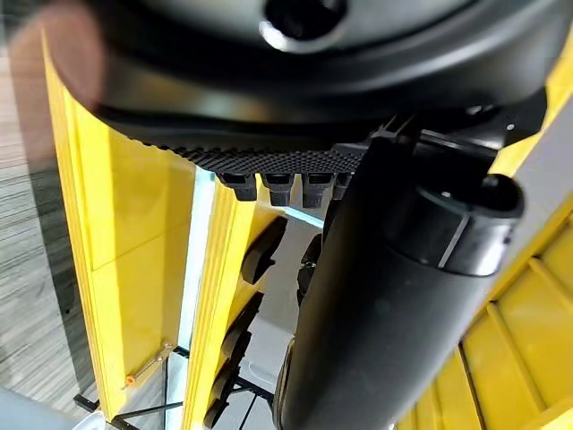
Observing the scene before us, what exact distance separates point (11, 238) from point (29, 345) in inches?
16.04

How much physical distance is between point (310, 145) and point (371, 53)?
0.088 feet

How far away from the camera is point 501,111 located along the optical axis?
0.160 feet

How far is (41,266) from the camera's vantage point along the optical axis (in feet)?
2.70

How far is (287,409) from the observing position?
3.50 inches

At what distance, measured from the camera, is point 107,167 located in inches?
26.36

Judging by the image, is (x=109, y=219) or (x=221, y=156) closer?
(x=221, y=156)

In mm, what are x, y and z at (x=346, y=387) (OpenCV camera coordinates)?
(12, 43, 72)

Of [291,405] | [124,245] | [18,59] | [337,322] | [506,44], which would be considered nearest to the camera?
[506,44]

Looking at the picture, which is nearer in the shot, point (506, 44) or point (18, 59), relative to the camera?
point (506, 44)

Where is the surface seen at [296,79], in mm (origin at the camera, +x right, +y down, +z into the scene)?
(0, -25, 47)

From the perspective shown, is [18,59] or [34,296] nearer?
[18,59]

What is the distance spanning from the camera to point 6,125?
1.994ft

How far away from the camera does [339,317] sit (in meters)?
0.07

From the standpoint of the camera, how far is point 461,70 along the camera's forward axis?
0.145ft

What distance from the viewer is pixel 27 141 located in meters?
0.66

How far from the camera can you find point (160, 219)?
36.39 inches

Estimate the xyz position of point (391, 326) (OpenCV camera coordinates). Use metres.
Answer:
(0.021, 0.023, 0.061)

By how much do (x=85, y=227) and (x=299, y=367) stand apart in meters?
0.80

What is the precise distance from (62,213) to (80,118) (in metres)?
0.42

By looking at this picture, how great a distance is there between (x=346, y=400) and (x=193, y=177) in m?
1.04

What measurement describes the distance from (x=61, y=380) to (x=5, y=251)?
0.65m

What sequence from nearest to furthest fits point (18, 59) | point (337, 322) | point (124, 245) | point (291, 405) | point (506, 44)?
1. point (506, 44)
2. point (337, 322)
3. point (291, 405)
4. point (18, 59)
5. point (124, 245)
